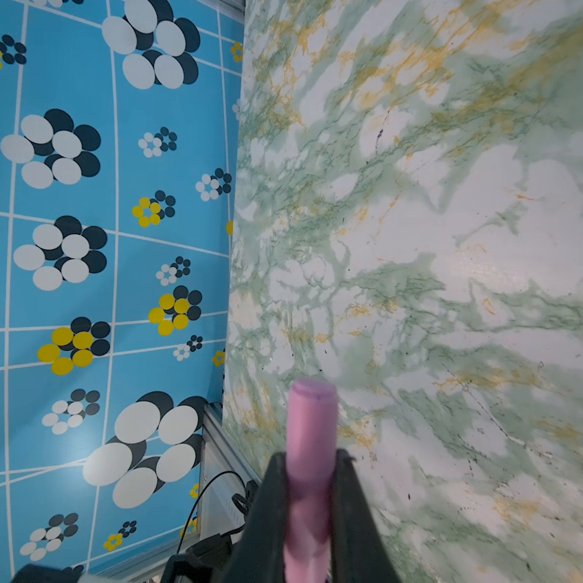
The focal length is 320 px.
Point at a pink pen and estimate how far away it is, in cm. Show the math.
Position in the image: (314, 402)
Opposite edges: (287, 480), (330, 481)
Span in the image = √((330 − 287)² + (481 − 480)²) = 43 px
True span ≈ 1.0 cm
Depth = focal length × true span / span in the image = 320 × 1.0 / 43 = 7.4 cm
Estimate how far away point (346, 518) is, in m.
0.07
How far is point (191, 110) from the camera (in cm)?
57.9
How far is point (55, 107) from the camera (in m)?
0.47
